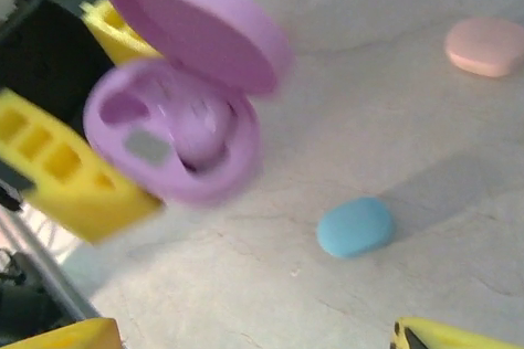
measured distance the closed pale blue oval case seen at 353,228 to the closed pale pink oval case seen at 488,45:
177 millimeters
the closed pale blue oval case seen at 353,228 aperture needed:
42 millimeters
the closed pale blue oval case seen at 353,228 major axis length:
60 millimeters
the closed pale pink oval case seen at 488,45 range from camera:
337 millimeters
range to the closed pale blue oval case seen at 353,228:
340 millimeters
